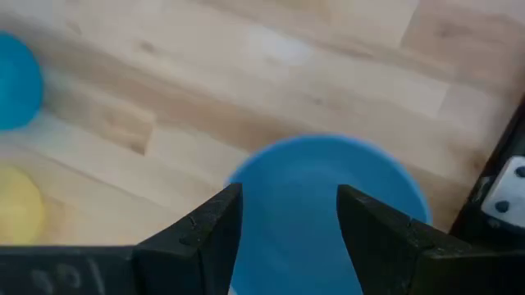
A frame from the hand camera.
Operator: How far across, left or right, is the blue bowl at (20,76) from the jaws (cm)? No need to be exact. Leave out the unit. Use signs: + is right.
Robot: -26
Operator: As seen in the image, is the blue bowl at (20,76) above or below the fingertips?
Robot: above
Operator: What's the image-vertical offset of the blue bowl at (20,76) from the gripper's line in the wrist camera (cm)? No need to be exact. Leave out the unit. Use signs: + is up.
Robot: 3
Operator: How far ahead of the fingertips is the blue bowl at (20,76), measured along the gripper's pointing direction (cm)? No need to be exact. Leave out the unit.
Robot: 18
